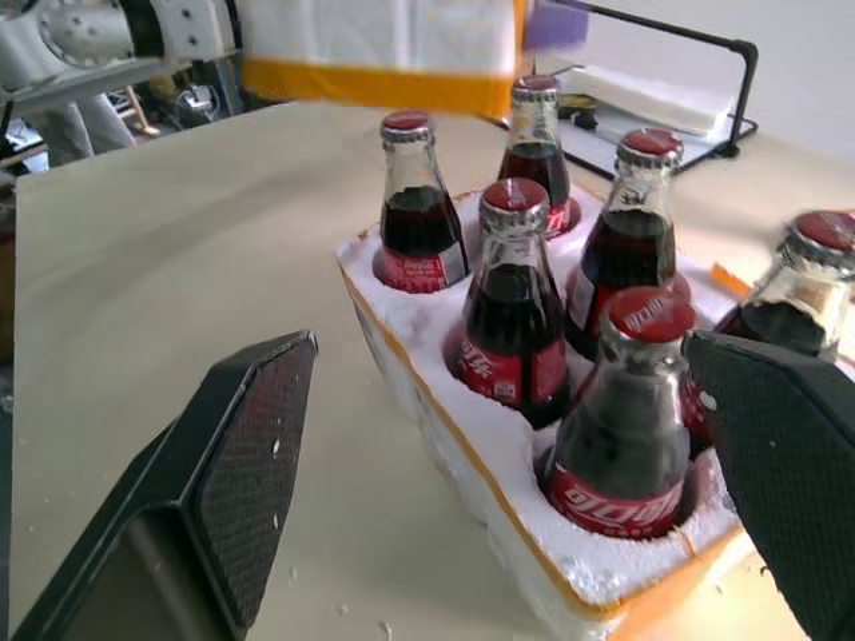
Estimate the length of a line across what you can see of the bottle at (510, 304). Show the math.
Actual size ~ 4.3 cm
Opposite edges: (464, 308), (560, 300)
Size in pixels = sqrt((560 - 464)**2 + (308 - 300)**2) = 96 px
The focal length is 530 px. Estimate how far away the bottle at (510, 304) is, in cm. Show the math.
Depth = focal length * actual size / size in pixels = 530 * 4.3 / 96 = 23.7 cm
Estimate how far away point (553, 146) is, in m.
0.315
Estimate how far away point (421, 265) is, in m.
0.297
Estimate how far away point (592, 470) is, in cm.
18.5
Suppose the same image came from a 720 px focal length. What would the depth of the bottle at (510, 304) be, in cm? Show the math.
Depth = focal length * actual size / size in pixels = 720 * 4.3 / 96 = 32.2 cm
